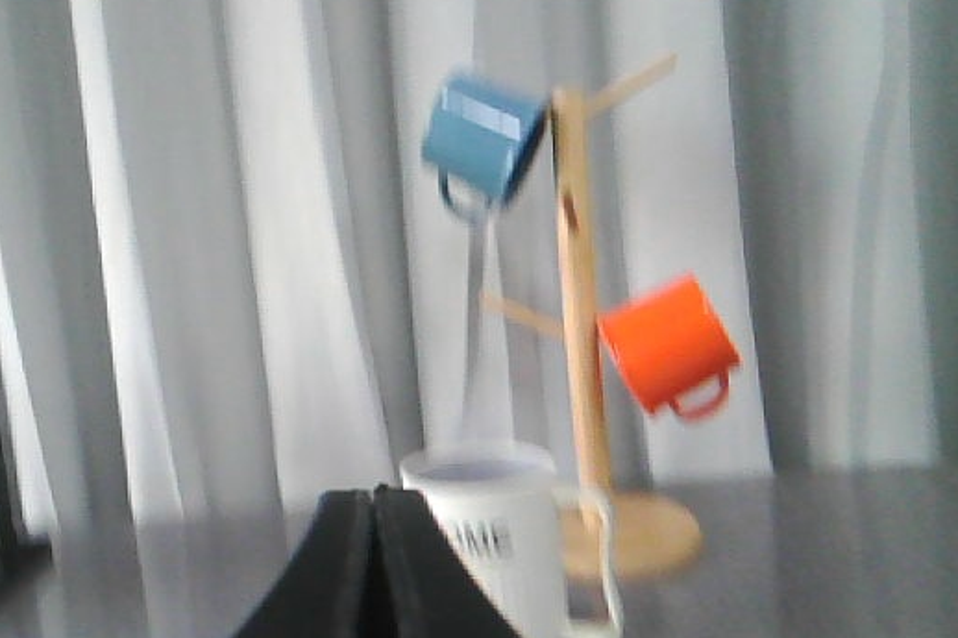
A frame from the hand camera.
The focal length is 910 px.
Need the left-right offset of the cup seen at [507, 537] wrt the fingertips. Reply in plain English.
That's 2.5 inches to the right.
Teleop check — nudging the hand 6 inches forward, would it still be short of the cup seen at [507, 537]? (Y/N)
Y
